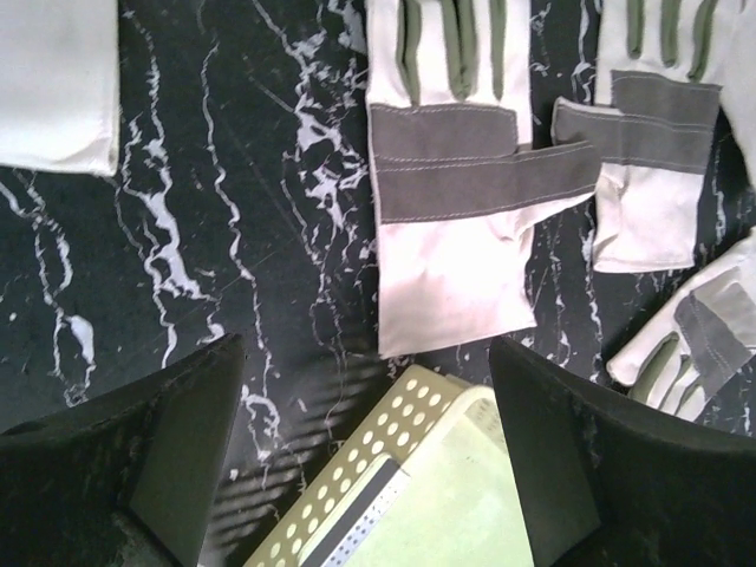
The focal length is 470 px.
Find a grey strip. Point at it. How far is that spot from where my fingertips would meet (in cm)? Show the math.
Where the fingertips would meet: pixel (366, 345), depth ≈ 14.9 cm
Grey strip: pixel (444, 130), depth ≈ 30.5 cm
Ahead = object depth − fingertip depth = 30.5 − 14.9 = 15.6 cm
Right of the fingertips ≈ 5.1 cm
Down from the fingertips ≈ -12.2 cm
Distance = √(ahead² + right² + down²) = √(15.6² + 5.1² + (-12.2)²) = 20.5 cm
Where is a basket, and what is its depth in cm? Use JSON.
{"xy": [453, 513], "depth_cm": 35.9}
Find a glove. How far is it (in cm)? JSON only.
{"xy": [461, 189], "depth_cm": 31.1}
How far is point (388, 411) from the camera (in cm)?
30.2
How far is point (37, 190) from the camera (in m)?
0.233
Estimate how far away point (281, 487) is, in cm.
30.5
